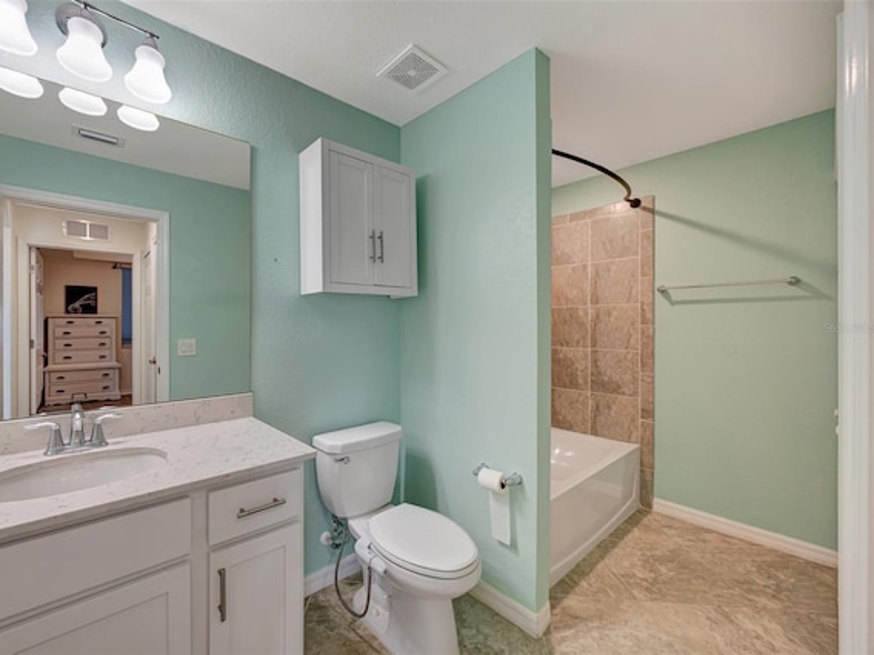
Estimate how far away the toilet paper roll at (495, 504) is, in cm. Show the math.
Edges: (487, 467), (509, 546)
True size ~ 35.1 cm
Apparent size = sqrt((509 - 487)**2 + (546 - 467)**2) = 82 px
Focal length ~ 390 px
Distance from the camera = focal length * true size / apparent size = 390 * 35.1 / 82 = 166.9 cm
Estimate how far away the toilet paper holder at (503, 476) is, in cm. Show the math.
Edges: (472, 470), (521, 484)
True size ~ 21.5 cm
Apparent size = sqrt((521 - 472)**2 + (484 - 470)**2) = 51 px
Distance from the camera = focal length * true size / apparent size = 390 * 21.5 / 51 = 164.4 cm
